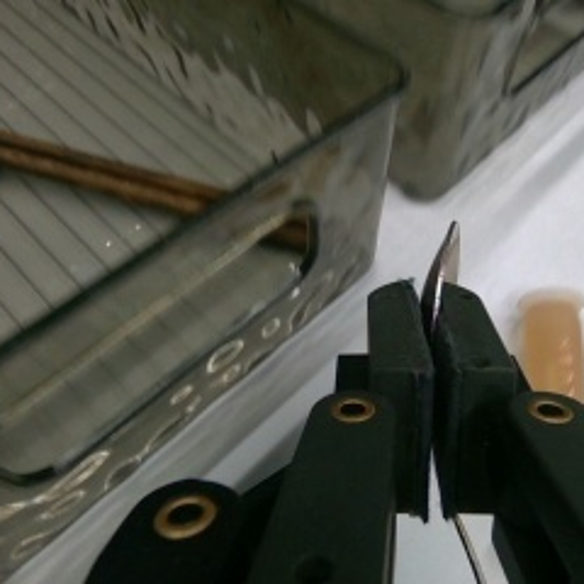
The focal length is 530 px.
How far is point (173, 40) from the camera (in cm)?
19.6
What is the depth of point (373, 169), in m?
0.140
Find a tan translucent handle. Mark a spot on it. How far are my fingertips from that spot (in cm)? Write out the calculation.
Where the fingertips would meet: at (417, 327), depth ≈ 11.4 cm
Tan translucent handle: at (548, 307), depth ≈ 16.9 cm
Ahead = object depth - fingertip depth = 16.9 - 11.4 = 5.5 cm
Right of the fingertips ≈ 4.7 cm
Down from the fingertips ≈ -0.2 cm
Distance = √(ahead² + right² + down²) = √(5.5² + 4.7² + (-0.2)²) = 7.2 cm
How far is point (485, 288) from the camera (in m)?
0.187
